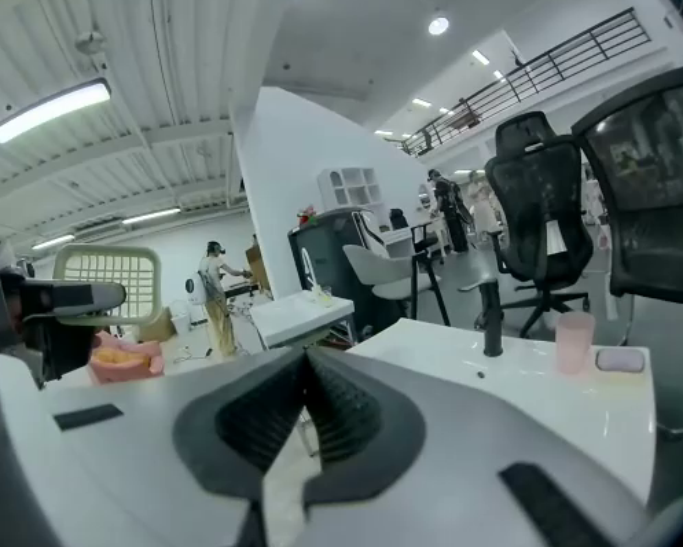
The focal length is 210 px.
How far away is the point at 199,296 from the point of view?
2.268 metres

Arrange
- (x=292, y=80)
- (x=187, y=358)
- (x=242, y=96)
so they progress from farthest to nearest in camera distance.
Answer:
(x=292, y=80), (x=187, y=358), (x=242, y=96)

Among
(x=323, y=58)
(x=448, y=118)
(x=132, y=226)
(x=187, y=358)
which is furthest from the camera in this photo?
(x=448, y=118)

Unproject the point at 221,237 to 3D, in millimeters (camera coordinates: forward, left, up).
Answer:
(4217, 2755, 803)

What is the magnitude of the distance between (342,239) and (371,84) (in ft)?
23.427

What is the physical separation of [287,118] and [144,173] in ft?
7.969

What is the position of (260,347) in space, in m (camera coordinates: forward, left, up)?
(1.899, 0.772, -0.742)

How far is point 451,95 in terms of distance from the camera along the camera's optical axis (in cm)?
452.5

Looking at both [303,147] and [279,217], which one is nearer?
[279,217]

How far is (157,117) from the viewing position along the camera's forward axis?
124.4 centimetres

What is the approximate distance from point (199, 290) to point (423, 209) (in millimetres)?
4263

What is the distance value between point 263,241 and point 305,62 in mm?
5596

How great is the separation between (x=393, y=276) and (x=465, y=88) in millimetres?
6716

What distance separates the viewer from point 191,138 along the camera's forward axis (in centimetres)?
162.4

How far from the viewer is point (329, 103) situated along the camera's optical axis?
216.44 inches

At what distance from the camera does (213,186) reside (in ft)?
10.264

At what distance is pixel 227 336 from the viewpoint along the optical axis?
2519mm

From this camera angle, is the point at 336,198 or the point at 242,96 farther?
the point at 336,198

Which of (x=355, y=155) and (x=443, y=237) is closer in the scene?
(x=355, y=155)

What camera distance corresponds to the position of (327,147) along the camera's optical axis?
3005mm

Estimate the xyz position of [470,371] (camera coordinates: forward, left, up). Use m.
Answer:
(0.428, -0.294, -0.225)

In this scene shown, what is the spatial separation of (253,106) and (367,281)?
197.7cm

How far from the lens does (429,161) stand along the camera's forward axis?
553.5 cm
